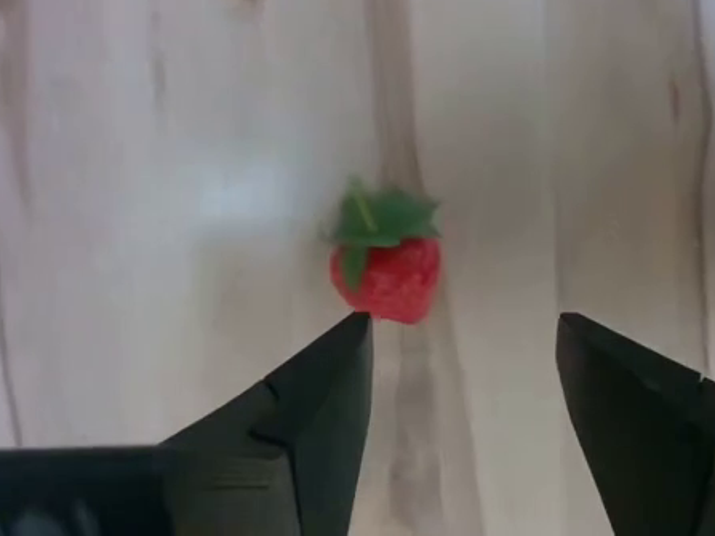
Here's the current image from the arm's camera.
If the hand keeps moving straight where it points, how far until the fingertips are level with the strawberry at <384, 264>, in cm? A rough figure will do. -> Still 4 cm.
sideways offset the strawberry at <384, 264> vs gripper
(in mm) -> Something like 22 mm to the left.
